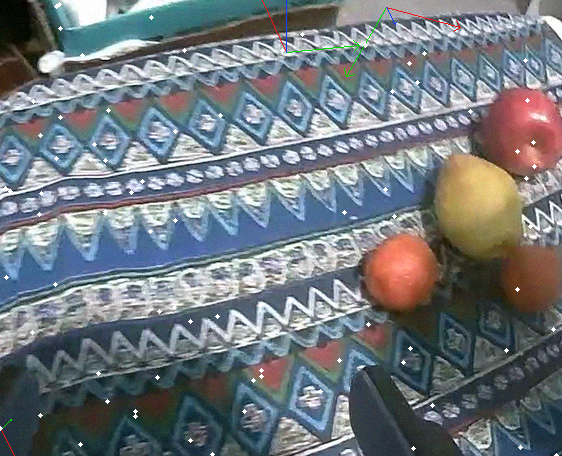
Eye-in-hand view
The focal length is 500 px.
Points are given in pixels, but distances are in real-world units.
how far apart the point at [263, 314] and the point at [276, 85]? 0.183 m
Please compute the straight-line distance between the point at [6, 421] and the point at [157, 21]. 0.458 m
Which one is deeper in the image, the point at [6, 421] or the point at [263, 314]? The point at [263, 314]
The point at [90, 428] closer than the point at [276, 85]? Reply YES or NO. YES
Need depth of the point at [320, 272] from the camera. 0.322 m
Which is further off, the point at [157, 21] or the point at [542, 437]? The point at [157, 21]
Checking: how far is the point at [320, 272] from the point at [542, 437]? 0.184 m
